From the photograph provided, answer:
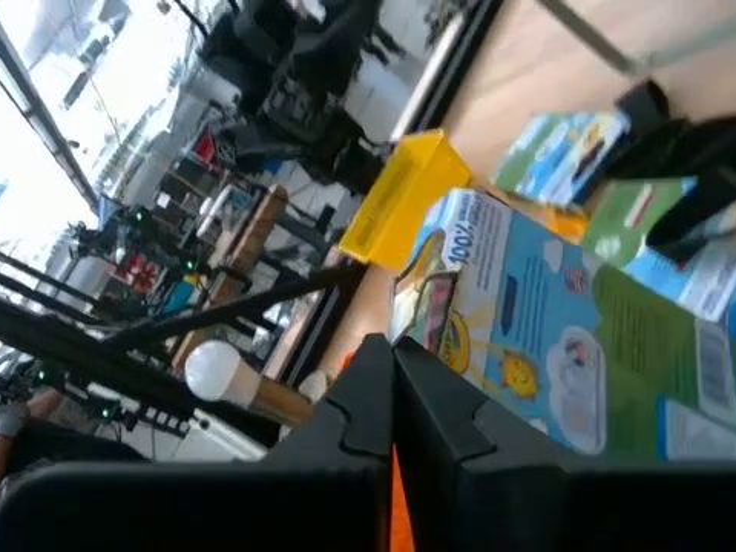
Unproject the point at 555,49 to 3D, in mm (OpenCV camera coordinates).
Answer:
(189, -228, 506)

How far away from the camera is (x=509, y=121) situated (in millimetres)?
515

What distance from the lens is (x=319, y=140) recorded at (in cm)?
60.3

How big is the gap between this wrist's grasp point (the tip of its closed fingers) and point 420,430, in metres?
0.032

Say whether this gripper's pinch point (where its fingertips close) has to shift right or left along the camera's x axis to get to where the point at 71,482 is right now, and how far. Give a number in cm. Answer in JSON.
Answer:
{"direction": "left", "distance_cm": 2.6}

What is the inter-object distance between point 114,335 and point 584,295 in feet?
1.661

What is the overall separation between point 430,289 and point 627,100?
281 mm

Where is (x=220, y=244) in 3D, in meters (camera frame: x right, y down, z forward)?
(-0.624, -0.133, 2.070)

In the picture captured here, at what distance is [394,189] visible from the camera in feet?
1.950

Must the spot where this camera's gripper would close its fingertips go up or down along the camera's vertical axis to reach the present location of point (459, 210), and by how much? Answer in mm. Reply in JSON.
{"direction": "up", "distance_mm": 36}

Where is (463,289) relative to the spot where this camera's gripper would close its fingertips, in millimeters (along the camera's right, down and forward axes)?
(18, -14, 18)

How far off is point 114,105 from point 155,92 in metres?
0.357

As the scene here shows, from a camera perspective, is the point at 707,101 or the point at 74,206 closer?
the point at 707,101

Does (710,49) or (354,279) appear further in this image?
(354,279)

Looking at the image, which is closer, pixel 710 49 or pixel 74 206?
pixel 710 49

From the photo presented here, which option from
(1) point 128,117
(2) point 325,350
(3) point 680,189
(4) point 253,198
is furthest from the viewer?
(1) point 128,117

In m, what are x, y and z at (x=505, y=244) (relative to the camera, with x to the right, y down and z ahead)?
(0.038, -0.009, 0.140)

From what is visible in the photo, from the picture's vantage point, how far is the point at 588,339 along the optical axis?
0.470 feet

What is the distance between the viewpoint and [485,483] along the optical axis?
5.6cm

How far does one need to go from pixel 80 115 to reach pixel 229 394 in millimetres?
4249

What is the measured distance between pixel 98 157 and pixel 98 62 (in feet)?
2.630

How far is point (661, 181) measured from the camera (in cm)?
26.8

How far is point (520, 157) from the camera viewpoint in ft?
1.342

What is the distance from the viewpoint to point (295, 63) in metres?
0.475

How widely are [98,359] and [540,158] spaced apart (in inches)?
18.51

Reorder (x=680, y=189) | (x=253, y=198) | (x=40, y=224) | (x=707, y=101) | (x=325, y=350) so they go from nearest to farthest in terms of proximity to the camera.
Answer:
1. (x=680, y=189)
2. (x=707, y=101)
3. (x=325, y=350)
4. (x=253, y=198)
5. (x=40, y=224)

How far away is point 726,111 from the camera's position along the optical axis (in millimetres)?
292
